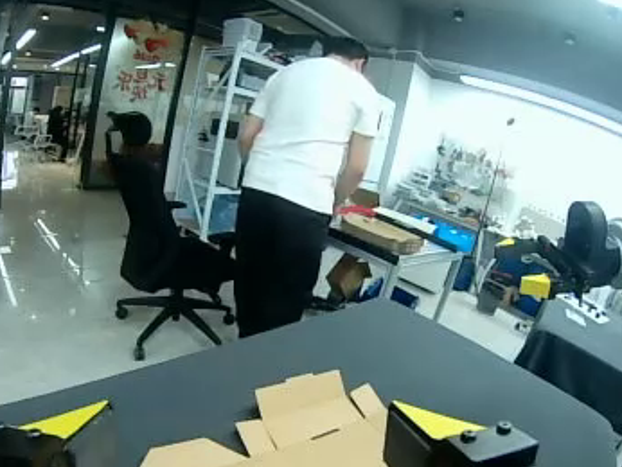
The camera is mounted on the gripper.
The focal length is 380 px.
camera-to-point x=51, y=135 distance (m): 4.25
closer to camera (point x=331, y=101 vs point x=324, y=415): point x=324, y=415
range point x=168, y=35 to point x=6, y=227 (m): 2.19
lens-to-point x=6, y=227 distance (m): 2.54
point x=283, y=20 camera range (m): 4.08
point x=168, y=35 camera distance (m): 2.67
